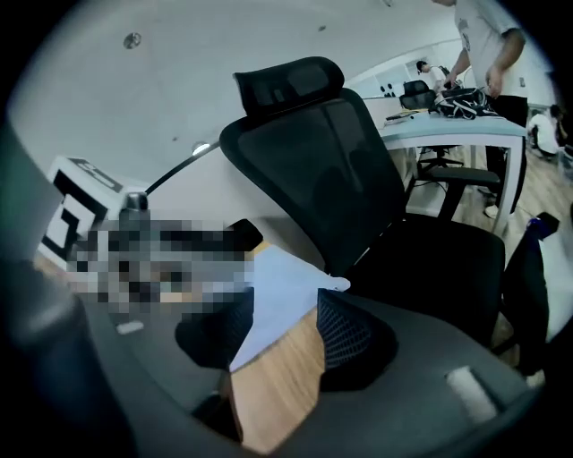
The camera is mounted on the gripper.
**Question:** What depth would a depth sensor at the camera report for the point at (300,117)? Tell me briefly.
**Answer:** The point at (300,117) sits about 316 millimeters away.

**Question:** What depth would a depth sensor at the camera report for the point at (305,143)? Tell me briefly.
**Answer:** The point at (305,143) sits about 322 millimeters away.

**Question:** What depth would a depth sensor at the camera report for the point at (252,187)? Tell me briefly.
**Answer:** The point at (252,187) sits about 408 millimeters away.

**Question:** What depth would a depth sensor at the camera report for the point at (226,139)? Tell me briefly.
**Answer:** The point at (226,139) sits about 279 millimeters away.

